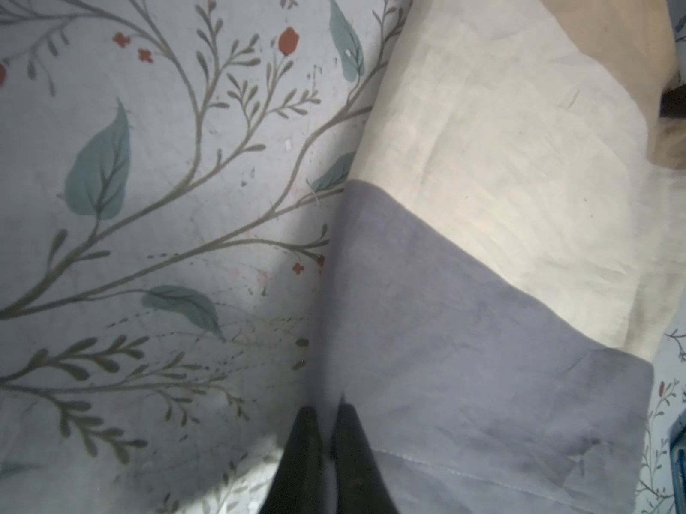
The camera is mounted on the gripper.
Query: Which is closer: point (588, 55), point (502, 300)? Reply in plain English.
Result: Point (502, 300) is nearer.
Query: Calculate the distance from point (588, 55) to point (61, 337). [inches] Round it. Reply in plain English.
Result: I'd say 10 inches.
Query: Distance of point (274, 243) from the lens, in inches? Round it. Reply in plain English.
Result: 4 inches from the camera.
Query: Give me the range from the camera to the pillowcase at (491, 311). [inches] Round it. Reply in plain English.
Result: Somewhere near 5 inches.
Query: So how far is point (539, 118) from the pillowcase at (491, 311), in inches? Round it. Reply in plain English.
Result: roughly 3 inches
